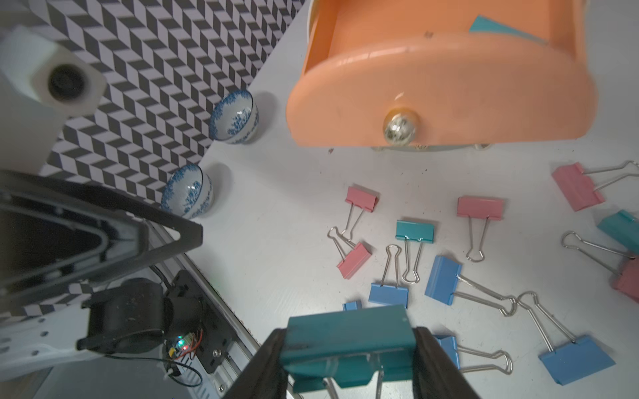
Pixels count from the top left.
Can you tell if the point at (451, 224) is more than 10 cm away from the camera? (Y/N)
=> Y
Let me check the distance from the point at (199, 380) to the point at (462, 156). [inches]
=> ~20.3 in
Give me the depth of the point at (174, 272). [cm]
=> ~43.2 cm
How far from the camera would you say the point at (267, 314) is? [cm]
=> ~34.9 cm
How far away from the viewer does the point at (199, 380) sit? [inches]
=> ~13.9 in
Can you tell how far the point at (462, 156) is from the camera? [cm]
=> ~31.7 cm
